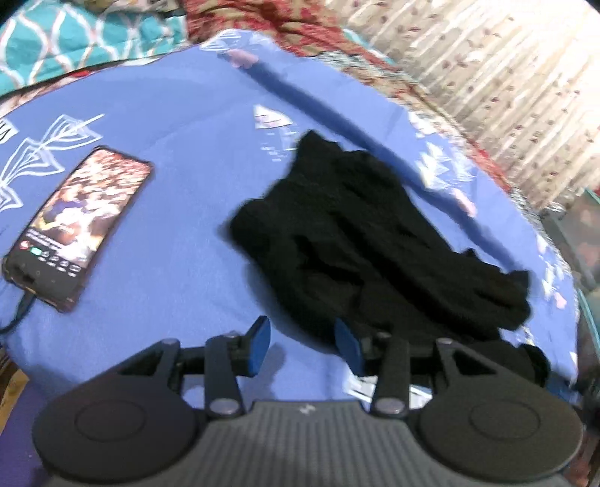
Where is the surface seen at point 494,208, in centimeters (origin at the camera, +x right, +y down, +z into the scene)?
(48.5, -12.5, 59.6)

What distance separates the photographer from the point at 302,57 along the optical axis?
1.829ft

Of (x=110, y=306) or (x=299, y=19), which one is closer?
(x=110, y=306)

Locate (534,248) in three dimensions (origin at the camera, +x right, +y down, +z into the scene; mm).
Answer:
(696, -25, 647)

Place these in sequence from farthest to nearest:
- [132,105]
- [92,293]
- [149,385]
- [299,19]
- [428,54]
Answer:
[428,54] → [299,19] → [132,105] → [92,293] → [149,385]

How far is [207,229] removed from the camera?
0.226 metres

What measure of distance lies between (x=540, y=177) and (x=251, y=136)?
61.92 inches

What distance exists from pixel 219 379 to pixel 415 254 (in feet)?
1.040

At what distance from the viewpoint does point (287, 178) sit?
317 mm

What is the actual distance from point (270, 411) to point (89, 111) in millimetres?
371

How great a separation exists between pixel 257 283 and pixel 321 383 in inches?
3.69

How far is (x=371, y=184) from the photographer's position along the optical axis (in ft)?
1.221

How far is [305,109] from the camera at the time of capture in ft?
1.678

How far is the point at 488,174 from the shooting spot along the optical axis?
2.474ft

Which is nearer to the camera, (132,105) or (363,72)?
(132,105)

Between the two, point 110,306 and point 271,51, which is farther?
point 271,51

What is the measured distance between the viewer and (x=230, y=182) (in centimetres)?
27.5

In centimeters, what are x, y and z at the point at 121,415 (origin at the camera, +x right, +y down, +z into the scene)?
(-4.4, 3.7, 4.7)

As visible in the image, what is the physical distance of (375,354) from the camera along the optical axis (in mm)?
97

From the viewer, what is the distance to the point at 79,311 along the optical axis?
5.27 inches

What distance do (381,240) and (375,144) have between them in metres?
0.311

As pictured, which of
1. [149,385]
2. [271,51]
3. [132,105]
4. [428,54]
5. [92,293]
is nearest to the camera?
[149,385]

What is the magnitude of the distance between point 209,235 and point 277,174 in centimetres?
13.8
